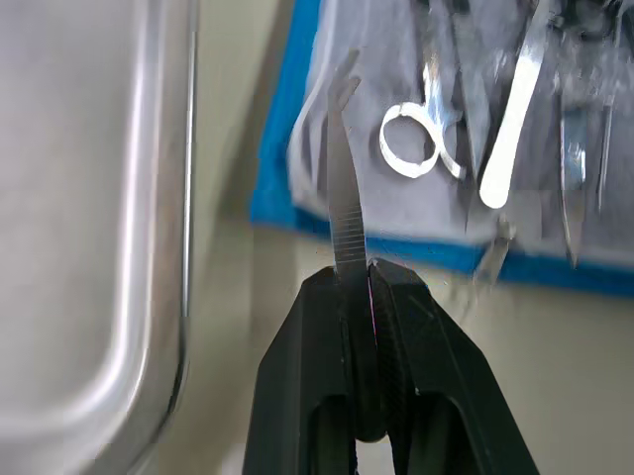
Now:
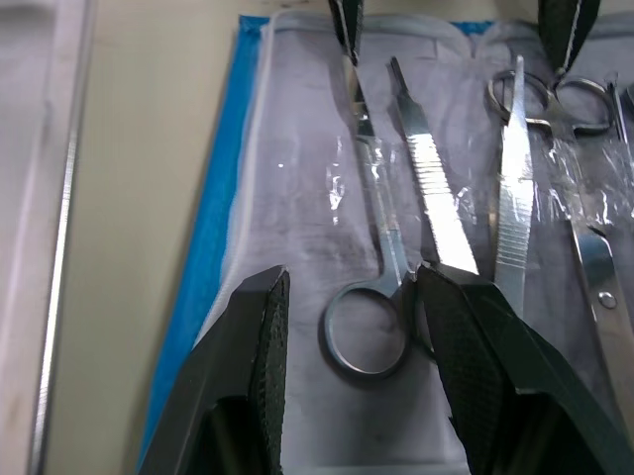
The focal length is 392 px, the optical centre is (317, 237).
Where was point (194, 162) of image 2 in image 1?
[264, 34]
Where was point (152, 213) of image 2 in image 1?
[229, 70]
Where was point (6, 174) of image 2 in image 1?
[99, 22]
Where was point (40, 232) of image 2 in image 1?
[143, 71]
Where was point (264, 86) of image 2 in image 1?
out of view
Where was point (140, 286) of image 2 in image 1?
[221, 125]
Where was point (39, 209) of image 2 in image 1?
[141, 53]
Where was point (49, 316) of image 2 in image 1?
[156, 136]
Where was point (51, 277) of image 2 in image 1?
[155, 107]
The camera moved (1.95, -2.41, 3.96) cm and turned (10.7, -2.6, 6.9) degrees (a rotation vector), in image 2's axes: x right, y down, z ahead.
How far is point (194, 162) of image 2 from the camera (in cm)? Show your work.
In image 1: (264, 34)
Lens distortion: small
With the camera's turn undone = (264, 34) rotated by (-10.7, 2.6, -6.9) degrees = (267, 126)
Disparity in x = 267 − 194 = 73 px
Pixels from centre = 267 − 317 = -50 px
Depth = (focal length × move right − pixels from centre × move ahead) / disparity = (392 × 1.95 − (-50) × 3.96) / 73 = (764.4 − (-198)) / 73 = 962.4 / 73 = 13.2 cm
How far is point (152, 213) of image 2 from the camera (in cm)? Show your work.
In image 1: (229, 70)
Lens distortion: small
With the camera's turn undone = (229, 70) rotated by (-10.7, 2.6, -6.9) degrees = (238, 162)
Disparity in x = 238 − 152 = 86 px
Pixels from centre = 238 − 317 = -79 px
Depth = (focal length × move right − pixels from centre × move ahead) / disparity = (392 × 1.95 − (-79) × 3.96) / 86 = (764.4 − (-312.84)) / 86 = 1077.24 / 86 = 12.5 cm
